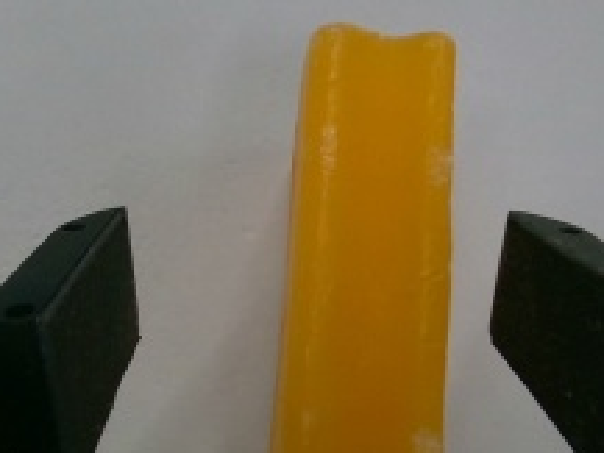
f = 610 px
**Please tell me whether the spot at pixel x=594, y=12 or the bar seen at x=366, y=309 is farther from the camera.
(A) the bar seen at x=366, y=309 (B) the spot at pixel x=594, y=12**
B

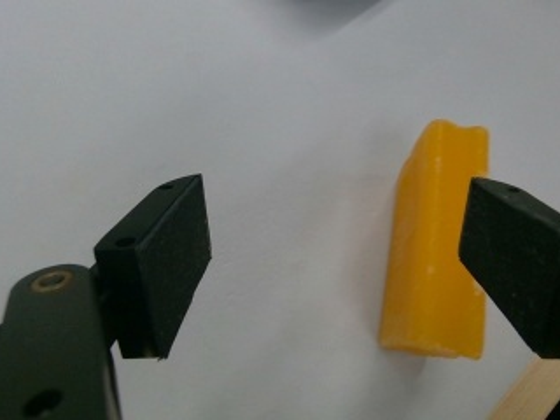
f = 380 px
**Please tell me whether the spot at pixel x=41, y=107 or the block seen at x=440, y=245 is farther from the camera.
(A) the block seen at x=440, y=245 (B) the spot at pixel x=41, y=107**
B

